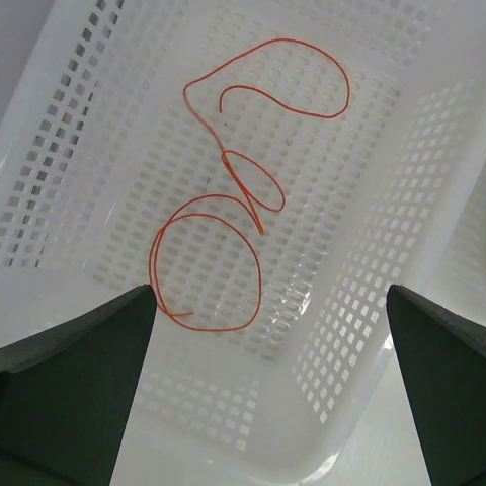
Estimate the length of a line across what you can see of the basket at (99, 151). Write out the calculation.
True span ≈ 26.8 cm
Edge pixels: (21, 82), (433, 266)
Span in pixels = sqrt((433 - 21)^2 + (266 - 82)^2) = 451 px
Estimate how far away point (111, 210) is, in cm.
34.5
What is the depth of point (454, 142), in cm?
25.2
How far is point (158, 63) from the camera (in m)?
0.332
